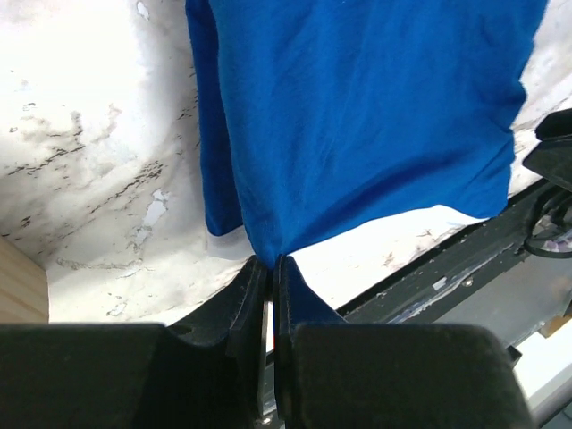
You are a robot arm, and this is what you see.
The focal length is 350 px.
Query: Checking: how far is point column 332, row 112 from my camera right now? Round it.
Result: 0.14 m.
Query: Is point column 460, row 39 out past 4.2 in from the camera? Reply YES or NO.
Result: YES.
